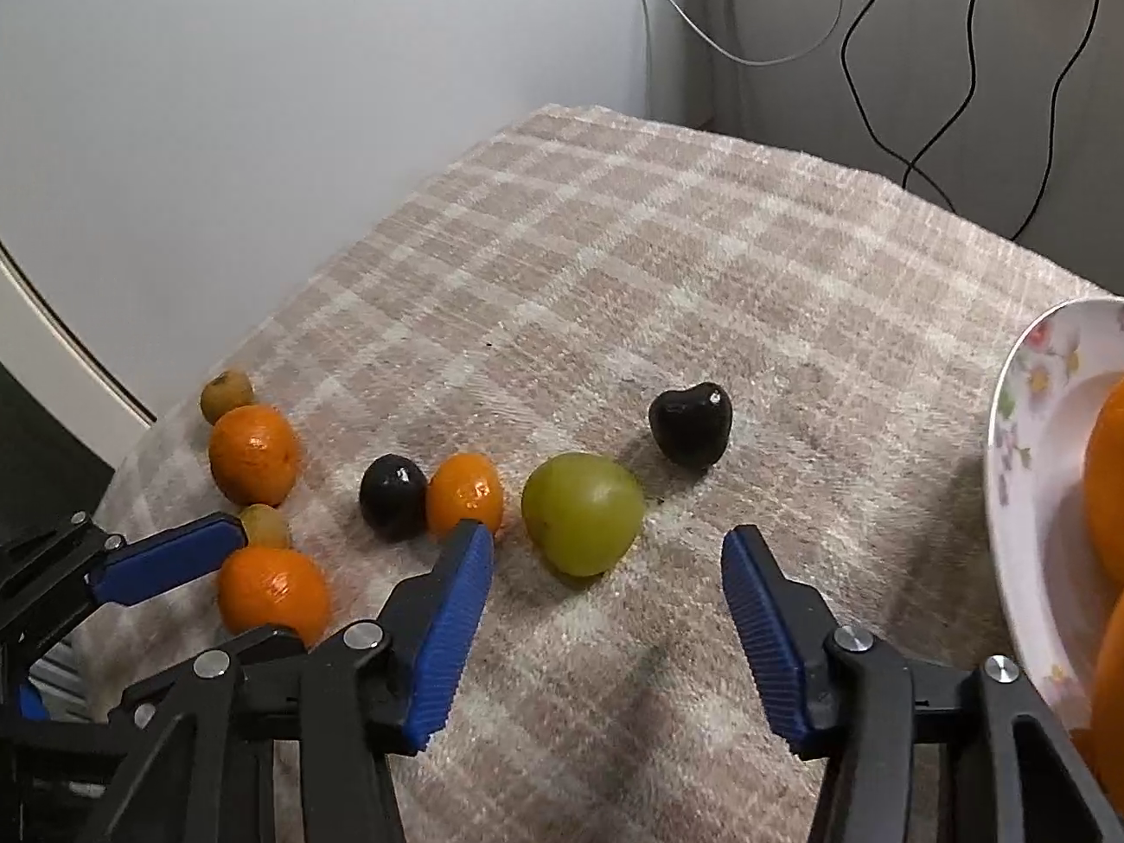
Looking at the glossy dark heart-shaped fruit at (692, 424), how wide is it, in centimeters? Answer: roughly 2.4 centimeters
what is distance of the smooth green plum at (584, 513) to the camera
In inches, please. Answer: roughly 5.3 inches
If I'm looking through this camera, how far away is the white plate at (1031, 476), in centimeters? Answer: roughly 11.4 centimeters
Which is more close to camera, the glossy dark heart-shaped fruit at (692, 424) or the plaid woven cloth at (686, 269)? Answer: the glossy dark heart-shaped fruit
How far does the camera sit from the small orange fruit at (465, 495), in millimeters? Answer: roughly 149 millimeters
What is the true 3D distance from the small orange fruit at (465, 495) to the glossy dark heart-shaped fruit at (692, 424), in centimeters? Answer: roughly 6.9 centimeters
